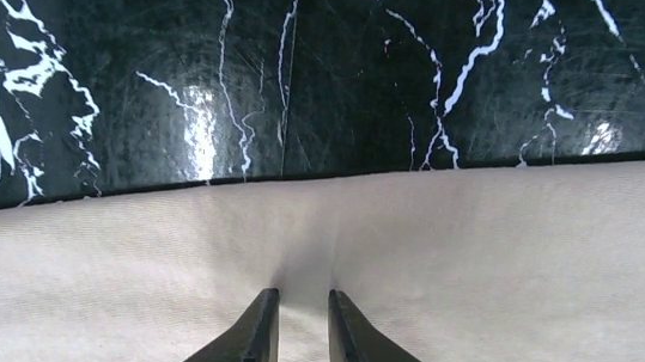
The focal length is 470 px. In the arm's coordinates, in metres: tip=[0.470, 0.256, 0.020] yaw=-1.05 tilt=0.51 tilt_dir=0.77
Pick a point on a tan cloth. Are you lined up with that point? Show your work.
Tan cloth: pixel (546, 271)
Where the gripper would land: (304, 291)
Gap right in the image ≈ 0.074 m
Gap up in the image ≈ 0.011 m
Image right, in the arm's axes = (cos(yaw), sin(yaw)) = (cos(-1.05), sin(-1.05)) = (0.498, -0.867)
Image up, in the arm's axes = (-sin(yaw), cos(yaw)) = (0.867, 0.498)
Move = gap right × image right + gap up × image up = 0.074 × (0.498, -0.867) + 0.011 × (0.867, 0.498) = (0.046, -0.059) m
New position = tip + move = (0.470, 0.256) + (0.046, -0.059) = (0.516, 0.197) m
Distance to move = √(0.046² + (-0.059)²) = 0.075 m
Lined up (within 0.02 m)? 0.075 ≥ 0.02, so no
